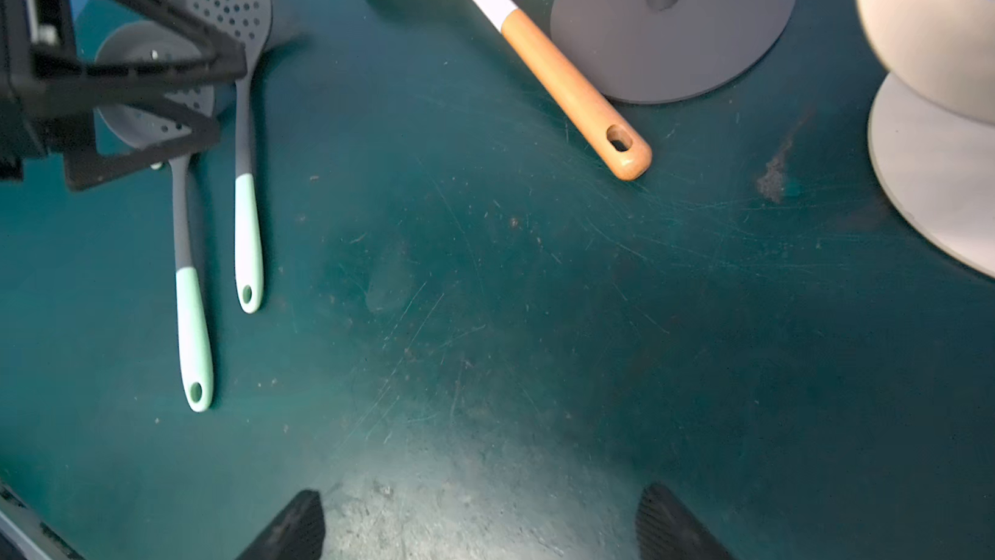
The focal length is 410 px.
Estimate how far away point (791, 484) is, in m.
0.178
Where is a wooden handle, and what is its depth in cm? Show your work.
Pixel: (602, 124)
Opposite edges: (506, 18), (642, 172)
Size in pixels = √((642 − 506)² + (172 − 18)²) = 205 px
Real size ≈ 12.5 cm
Depth = focal length × real size ÷ size in pixels = 410 × 12.5 ÷ 205 = 25.0 cm
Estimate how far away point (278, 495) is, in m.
0.255
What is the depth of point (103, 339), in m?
0.345
